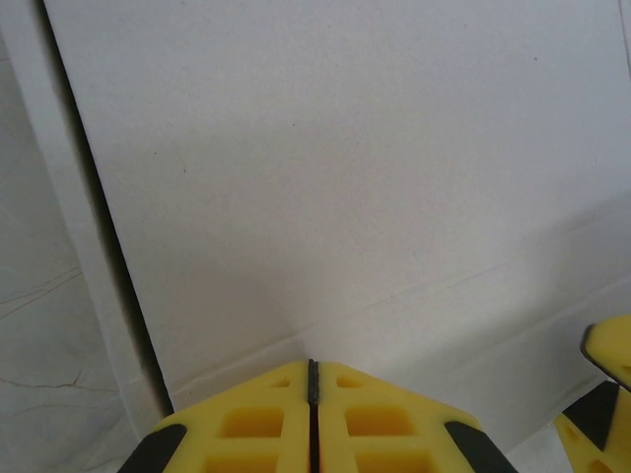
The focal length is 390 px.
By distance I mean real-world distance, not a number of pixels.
Operator: Please compute the straight-line distance between pixel (91,341) and pixel (462,42). Tell me briefly.
Robot: Roughly 6.5 inches.
Operator: Camera-to-pixel (594,17) range? Tell me briefly.
Robot: Depth: 7.5 inches.
Operator: Is the gap between the camera and pixel (462,42) smaller than 3 inches? (yes/no)
Robot: No.
Operator: I'm trying to figure out if pixel (111,440) or pixel (523,350) is closer to the camera. Which? Tell me briefly.
Robot: Pixel (111,440), by the look of it.
Operator: How far from the camera would you say pixel (91,341) is? Answer in a sentence.
Robot: The depth is 3.9 inches.
